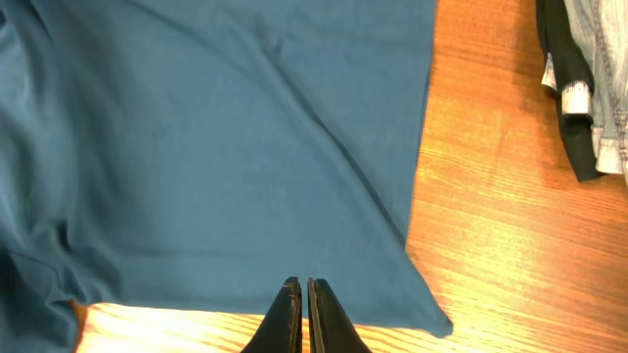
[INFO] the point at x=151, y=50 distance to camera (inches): 16
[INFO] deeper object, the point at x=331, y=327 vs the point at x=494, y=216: point at x=494, y=216
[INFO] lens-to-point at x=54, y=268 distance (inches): 15
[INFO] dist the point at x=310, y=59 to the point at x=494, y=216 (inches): 11
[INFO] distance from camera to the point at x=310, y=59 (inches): 15
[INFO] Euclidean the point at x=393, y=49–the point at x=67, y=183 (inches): 17
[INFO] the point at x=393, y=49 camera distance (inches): 15
